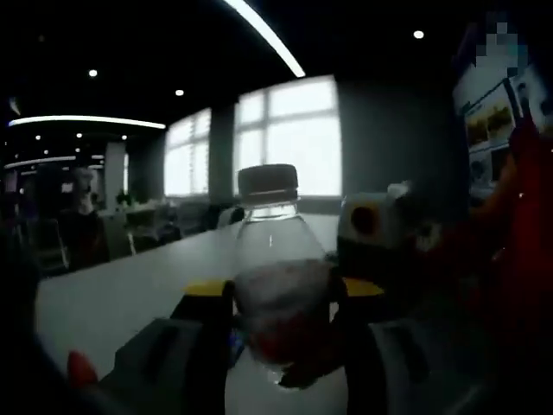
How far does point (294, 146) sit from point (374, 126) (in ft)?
3.80

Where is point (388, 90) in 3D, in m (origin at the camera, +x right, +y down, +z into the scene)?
(1.385, -1.490, 1.801)

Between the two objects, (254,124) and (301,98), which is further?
(254,124)

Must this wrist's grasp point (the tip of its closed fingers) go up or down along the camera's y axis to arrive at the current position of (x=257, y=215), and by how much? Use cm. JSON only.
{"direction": "up", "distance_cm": 4.4}

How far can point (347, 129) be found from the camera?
7.066 ft

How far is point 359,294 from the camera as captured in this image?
8.5 centimetres

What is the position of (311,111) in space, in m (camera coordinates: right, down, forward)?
(0.391, -1.286, 2.355)

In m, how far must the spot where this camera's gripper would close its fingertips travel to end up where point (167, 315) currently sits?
0.51

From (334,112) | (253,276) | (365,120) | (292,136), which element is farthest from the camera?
(292,136)

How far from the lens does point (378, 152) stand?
6.603 feet

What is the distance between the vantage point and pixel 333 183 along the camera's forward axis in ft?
7.73

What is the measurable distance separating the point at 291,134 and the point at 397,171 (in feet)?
5.09

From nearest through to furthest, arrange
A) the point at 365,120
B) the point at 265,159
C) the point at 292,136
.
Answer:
1. the point at 365,120
2. the point at 292,136
3. the point at 265,159

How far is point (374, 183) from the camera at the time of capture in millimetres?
2092

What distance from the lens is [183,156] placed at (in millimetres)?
3542

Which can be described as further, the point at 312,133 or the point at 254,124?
the point at 254,124

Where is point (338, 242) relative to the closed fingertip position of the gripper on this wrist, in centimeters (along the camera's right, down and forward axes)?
(5.8, -1.0, 5.3)

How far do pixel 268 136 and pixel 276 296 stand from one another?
283.1 cm

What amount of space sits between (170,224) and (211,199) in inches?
40.06

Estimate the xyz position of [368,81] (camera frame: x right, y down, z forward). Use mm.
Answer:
(1150, -1645, 1898)

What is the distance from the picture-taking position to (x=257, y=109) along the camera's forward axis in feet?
8.92

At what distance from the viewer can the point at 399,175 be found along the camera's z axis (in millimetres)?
1926

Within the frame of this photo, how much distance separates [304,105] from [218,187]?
2026 millimetres

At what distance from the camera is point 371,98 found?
6.353ft

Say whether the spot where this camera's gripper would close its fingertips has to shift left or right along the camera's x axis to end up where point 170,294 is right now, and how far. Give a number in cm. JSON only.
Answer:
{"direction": "left", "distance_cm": 39.1}

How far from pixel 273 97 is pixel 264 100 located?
161 millimetres
